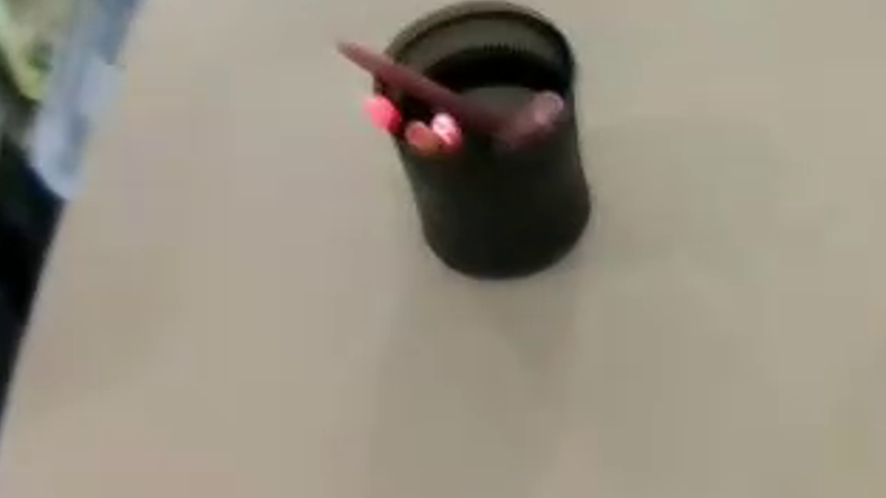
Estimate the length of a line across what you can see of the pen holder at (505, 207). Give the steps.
Physical size ≈ 12.3 cm
Opposite edges: (473, 3), (506, 276)
Size in the image = √((506 - 473)² + (276 - 3)²) = 275 px
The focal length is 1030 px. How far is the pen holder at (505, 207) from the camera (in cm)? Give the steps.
Distance = focal length × physical size / size in the image = 1030 × 12.3 / 275 = 46.1 cm
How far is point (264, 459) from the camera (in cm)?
44.9
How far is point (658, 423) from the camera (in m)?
0.439
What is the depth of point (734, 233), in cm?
47.7
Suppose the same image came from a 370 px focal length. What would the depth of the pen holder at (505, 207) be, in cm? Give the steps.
Distance = focal length × physical size / size in the image = 370 × 12.3 / 275 = 16.5 cm
